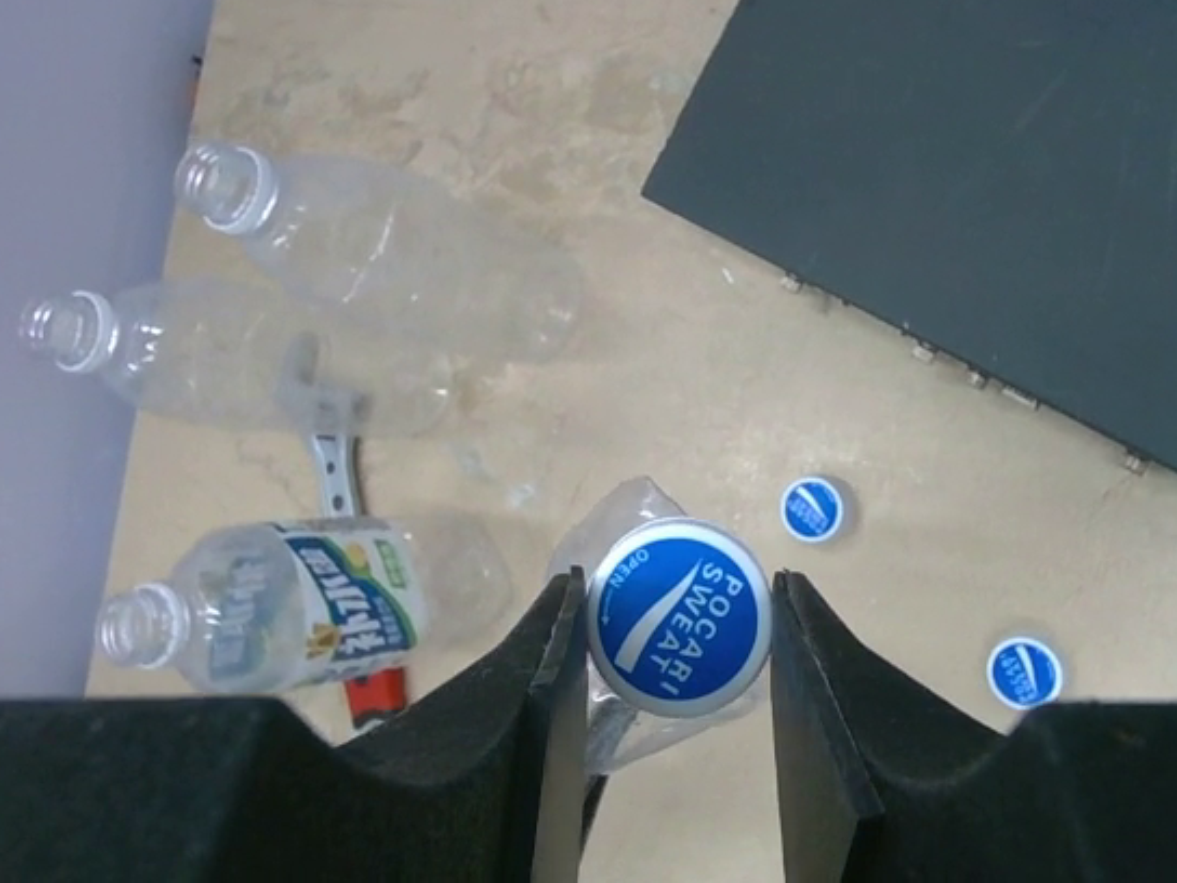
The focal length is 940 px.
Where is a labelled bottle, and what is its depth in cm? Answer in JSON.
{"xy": [384, 249], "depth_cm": 37.2}
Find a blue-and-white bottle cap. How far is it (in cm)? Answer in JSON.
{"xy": [676, 611], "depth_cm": 13.0}
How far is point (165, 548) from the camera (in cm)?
61.8
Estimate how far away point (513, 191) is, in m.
0.524
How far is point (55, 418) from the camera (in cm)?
62.2
